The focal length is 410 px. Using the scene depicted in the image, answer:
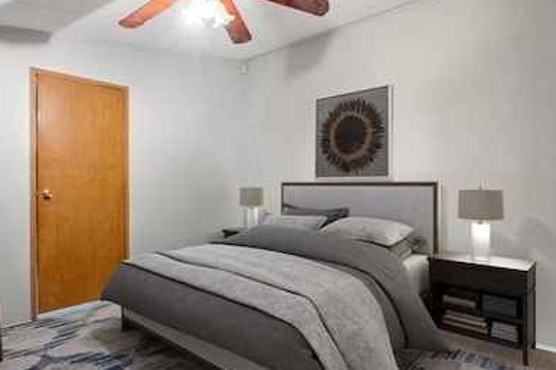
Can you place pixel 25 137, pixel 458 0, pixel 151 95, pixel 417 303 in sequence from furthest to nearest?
pixel 151 95 → pixel 25 137 → pixel 458 0 → pixel 417 303

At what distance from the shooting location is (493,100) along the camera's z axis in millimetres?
2982

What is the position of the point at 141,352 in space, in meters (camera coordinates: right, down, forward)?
(-0.95, 1.18, 2.91)

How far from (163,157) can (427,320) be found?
3.25 m

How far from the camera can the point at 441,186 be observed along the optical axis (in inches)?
130

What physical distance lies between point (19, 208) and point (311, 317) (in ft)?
10.1

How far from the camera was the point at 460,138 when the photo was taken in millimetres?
3188

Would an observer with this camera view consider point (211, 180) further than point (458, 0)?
Yes

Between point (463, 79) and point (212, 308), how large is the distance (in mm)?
2531

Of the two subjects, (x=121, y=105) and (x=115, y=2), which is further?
(x=121, y=105)

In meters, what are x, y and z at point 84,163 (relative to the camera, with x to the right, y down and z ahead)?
(-1.89, -0.21, 4.07)

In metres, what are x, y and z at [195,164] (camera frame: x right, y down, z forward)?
(-0.96, -0.24, 4.83)

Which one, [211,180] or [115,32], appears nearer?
[115,32]

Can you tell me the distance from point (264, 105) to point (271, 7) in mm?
1563

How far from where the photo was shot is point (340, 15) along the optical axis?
12.2ft

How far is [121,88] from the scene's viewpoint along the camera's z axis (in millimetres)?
4283

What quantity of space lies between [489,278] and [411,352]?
2.41 ft

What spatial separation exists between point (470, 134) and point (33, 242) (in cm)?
388

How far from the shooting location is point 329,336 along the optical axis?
6.40ft

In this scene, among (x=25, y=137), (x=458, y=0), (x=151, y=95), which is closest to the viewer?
(x=458, y=0)

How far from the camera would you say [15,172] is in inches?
146

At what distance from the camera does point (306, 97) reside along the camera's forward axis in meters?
4.43

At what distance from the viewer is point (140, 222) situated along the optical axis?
14.5 feet
